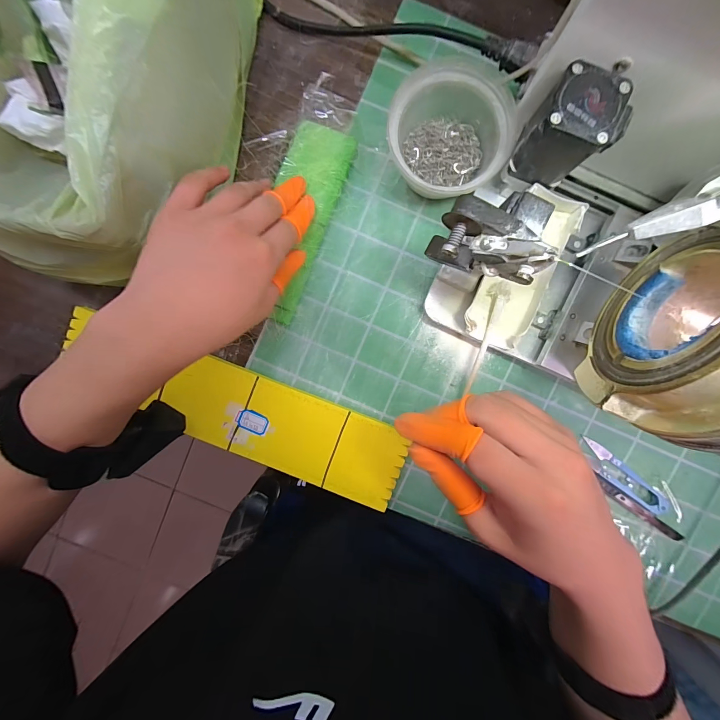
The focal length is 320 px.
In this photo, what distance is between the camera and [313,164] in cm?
29.4

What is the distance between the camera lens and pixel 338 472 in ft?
1.019

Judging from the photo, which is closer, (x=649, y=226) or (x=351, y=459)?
(x=649, y=226)

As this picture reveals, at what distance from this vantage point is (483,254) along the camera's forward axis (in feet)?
0.609

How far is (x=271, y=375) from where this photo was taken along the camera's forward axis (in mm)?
321

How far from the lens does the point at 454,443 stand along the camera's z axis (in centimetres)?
18.2

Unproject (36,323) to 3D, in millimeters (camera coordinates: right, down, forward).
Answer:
(-325, -36, 319)

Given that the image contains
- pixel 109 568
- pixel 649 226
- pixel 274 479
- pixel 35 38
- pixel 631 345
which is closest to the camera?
pixel 649 226

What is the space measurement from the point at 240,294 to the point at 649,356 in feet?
0.810

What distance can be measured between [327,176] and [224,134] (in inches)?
3.67

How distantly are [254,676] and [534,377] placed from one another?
1.475ft

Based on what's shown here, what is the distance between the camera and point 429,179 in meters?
0.290

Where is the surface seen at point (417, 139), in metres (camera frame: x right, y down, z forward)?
(0.051, -0.197, 0.284)

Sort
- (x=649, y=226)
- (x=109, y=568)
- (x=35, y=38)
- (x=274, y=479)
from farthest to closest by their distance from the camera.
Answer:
(x=109, y=568), (x=274, y=479), (x=35, y=38), (x=649, y=226)

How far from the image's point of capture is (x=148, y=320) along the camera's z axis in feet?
0.666

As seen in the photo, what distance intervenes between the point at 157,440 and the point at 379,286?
9.51 inches

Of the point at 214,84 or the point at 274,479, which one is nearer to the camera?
the point at 214,84

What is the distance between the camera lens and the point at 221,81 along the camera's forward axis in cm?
25.5

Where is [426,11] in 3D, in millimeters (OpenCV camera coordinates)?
(61, -321, 293)

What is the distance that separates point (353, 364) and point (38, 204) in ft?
0.842

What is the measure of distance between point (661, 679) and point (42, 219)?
0.511m

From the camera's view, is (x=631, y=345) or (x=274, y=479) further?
(x=274, y=479)

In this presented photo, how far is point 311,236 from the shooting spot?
29.4 cm
